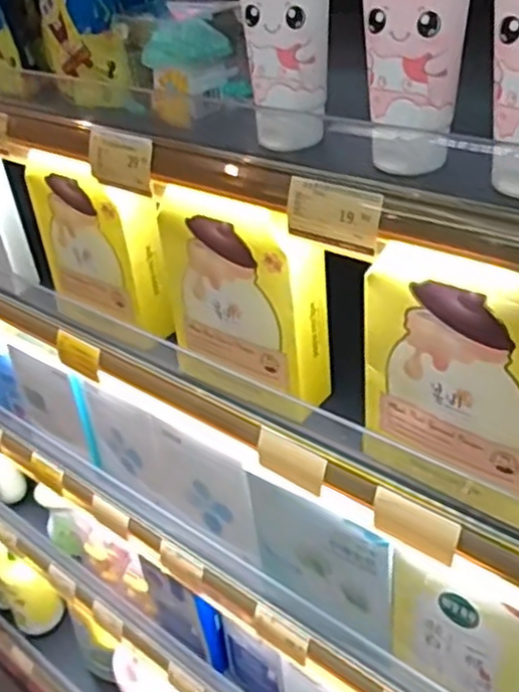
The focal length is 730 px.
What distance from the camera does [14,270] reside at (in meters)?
0.81

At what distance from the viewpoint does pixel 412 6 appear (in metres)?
0.37

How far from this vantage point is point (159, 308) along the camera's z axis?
0.68 meters

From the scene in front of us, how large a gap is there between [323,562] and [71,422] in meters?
0.41

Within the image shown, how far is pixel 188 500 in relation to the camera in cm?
79.9

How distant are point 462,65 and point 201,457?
1.545 feet

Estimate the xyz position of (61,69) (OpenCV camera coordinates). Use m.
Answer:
(-0.166, -0.231, 0.598)

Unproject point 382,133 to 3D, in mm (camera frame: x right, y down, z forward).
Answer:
(71, -122, 415)

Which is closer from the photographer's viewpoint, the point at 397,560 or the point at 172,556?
the point at 397,560

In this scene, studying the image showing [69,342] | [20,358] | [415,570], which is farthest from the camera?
[20,358]

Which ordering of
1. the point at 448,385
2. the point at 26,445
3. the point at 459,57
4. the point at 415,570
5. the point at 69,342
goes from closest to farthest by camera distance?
1. the point at 459,57
2. the point at 448,385
3. the point at 415,570
4. the point at 69,342
5. the point at 26,445

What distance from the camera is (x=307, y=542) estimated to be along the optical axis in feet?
2.25

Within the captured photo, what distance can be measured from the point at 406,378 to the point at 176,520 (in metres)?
0.43

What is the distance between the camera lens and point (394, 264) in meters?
0.45

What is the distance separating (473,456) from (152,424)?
37.7cm

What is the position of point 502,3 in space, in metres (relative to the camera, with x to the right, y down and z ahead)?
(0.118, -0.166, 0.347)

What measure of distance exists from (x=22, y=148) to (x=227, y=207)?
0.821ft

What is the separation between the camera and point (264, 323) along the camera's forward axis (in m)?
0.56

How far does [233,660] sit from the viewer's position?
966 millimetres

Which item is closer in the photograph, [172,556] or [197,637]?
[172,556]

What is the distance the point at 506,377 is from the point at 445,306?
55mm

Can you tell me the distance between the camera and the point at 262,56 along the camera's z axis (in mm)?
444

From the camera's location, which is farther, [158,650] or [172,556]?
[158,650]
